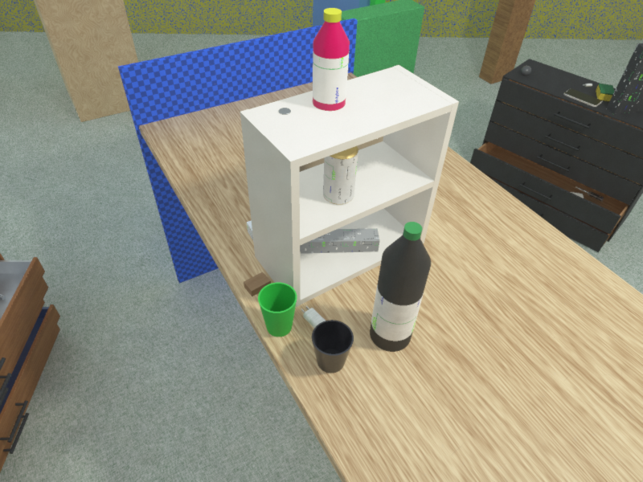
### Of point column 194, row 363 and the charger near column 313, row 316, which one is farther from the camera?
point column 194, row 363

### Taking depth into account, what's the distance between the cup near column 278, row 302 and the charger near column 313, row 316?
80 millimeters

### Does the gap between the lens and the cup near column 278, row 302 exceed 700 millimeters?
yes

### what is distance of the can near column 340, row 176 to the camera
961 millimeters

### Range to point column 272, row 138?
849 millimeters

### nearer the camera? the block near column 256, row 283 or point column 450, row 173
the block near column 256, row 283

